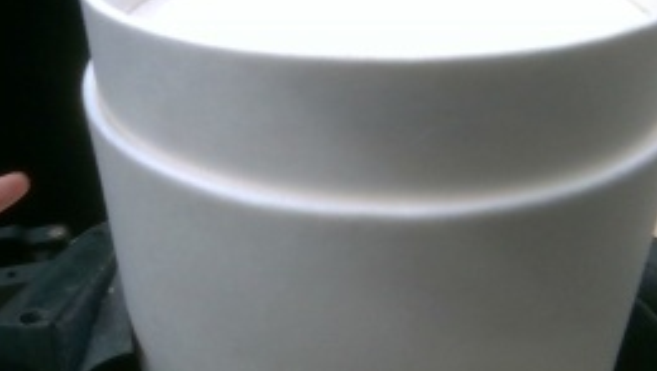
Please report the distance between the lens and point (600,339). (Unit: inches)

It's about 2.4 in away.

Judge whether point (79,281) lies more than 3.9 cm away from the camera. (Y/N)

Y

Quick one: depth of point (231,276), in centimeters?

Somewhere near 5.0 cm.

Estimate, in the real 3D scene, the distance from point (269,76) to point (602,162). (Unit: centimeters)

Best guess: 3.0 cm.

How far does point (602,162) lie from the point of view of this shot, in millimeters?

48 mm, roughly.

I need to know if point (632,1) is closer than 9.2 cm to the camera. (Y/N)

Y

